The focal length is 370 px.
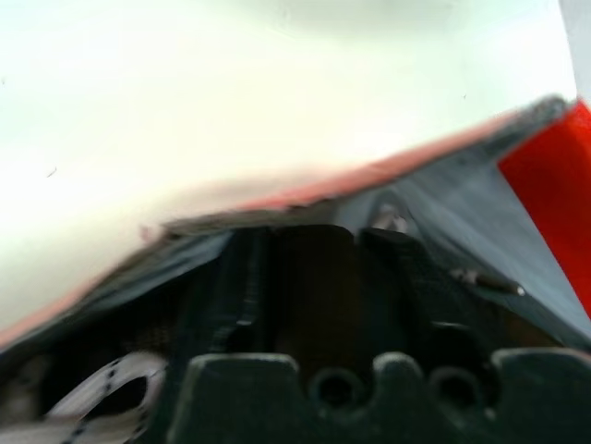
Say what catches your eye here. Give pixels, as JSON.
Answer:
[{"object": "white lace", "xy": [101, 408]}]

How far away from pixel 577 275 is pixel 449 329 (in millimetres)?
116

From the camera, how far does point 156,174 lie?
0.117 meters

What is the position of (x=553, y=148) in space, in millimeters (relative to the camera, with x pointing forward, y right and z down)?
(139, 101, -27)

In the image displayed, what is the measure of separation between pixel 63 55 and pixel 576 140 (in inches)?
7.25

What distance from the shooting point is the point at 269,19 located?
0.126 metres

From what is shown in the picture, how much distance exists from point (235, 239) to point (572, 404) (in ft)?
0.215

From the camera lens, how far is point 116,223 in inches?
4.48

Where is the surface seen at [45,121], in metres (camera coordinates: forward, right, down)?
(0.112, -0.076, -0.030)

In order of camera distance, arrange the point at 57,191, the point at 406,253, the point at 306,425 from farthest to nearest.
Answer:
the point at 57,191 > the point at 406,253 > the point at 306,425

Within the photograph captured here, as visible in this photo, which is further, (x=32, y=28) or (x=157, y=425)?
(x=32, y=28)

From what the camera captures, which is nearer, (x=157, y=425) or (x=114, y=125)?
(x=157, y=425)

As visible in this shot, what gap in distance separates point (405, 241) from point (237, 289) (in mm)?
42

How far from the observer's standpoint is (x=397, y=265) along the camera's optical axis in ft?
0.262

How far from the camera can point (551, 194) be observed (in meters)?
0.140

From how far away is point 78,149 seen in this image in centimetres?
11.3

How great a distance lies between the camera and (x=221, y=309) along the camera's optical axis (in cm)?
6.6

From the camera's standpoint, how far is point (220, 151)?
4.78 inches
